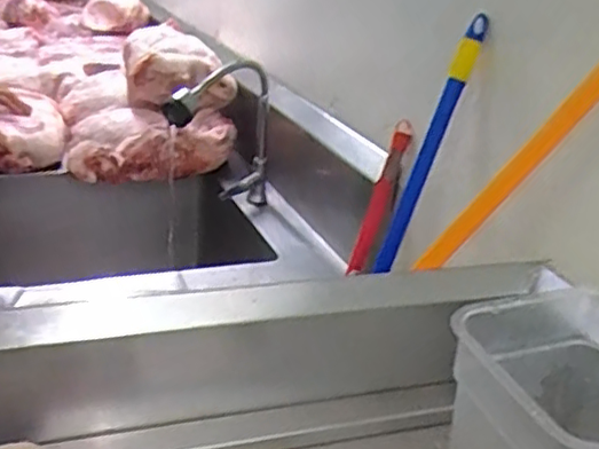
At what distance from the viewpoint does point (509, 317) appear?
65.2 cm

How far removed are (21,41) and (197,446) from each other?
1.463 meters

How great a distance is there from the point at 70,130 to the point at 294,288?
986 millimetres

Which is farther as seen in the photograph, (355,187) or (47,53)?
(47,53)

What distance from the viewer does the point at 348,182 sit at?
1404mm

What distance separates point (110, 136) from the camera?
1433 mm

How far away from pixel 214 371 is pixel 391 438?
0.656 ft

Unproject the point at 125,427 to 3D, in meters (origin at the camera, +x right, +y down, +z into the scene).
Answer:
(-0.164, 0.192, 0.652)

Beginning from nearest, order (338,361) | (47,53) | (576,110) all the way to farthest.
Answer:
(576,110) → (338,361) → (47,53)

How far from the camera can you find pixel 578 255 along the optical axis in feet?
2.533

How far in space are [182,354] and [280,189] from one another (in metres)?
0.787

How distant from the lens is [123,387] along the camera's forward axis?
2.092 ft

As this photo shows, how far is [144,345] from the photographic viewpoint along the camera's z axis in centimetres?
63.3

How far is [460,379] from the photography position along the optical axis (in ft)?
2.125

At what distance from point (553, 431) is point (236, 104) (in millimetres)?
1163

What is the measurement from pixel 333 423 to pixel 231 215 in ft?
2.451

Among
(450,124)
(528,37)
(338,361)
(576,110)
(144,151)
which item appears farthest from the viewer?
(144,151)

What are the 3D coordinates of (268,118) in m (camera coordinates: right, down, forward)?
(-0.060, -0.206, 1.362)

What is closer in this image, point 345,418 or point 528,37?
point 345,418

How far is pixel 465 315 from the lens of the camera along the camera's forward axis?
621mm

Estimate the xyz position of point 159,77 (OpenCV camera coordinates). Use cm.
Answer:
(-27.9, -29.4, 138.7)

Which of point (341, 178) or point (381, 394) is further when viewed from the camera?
point (341, 178)

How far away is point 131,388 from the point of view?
2.103ft
